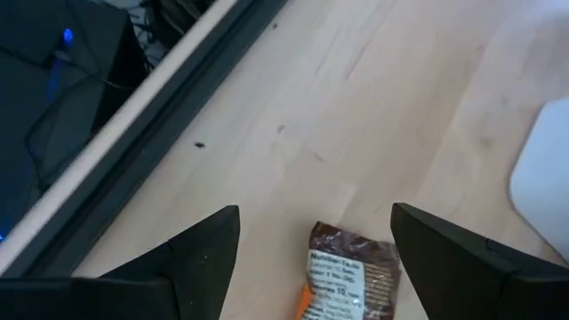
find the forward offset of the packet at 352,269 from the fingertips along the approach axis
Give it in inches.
1.7 in in the pointing direction.
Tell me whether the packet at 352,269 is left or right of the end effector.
Pretty sure it's right.
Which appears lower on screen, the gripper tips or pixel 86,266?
Pixel 86,266 is lower in the image.
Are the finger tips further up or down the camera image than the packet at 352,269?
The finger tips are further up in the camera image.
